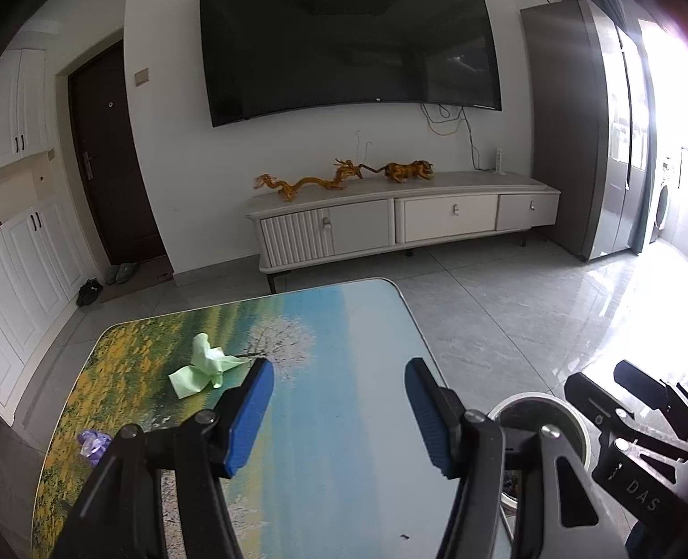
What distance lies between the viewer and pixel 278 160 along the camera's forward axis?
1236 millimetres

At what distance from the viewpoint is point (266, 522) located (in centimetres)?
15.8

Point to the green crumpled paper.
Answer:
(205, 367)

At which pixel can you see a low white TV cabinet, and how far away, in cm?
(402,217), 123.6 cm

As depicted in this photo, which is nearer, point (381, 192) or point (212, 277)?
point (381, 192)

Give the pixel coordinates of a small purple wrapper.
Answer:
[93, 442]

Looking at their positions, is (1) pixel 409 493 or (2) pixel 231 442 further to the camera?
(1) pixel 409 493

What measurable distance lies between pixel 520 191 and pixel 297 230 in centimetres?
122.5

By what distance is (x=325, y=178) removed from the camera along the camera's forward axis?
1326 mm

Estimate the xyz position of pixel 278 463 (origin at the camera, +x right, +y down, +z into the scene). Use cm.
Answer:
(-6.1, 17.1, 21.0)

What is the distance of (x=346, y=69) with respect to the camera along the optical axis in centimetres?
102.9

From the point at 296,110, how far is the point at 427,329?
3.716 feet

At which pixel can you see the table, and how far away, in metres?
(344,329), 0.360 metres

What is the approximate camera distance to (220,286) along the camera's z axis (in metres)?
1.412

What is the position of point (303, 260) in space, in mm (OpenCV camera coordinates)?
(-184, -86, 1241)

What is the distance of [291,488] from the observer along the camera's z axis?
0.188 m

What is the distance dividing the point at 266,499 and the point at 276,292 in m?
1.151

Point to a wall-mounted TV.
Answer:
[348,51]

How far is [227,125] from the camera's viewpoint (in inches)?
43.19

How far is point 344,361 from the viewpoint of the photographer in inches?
12.37

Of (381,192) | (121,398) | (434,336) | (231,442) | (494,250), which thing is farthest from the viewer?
(494,250)

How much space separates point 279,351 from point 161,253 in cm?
216.6
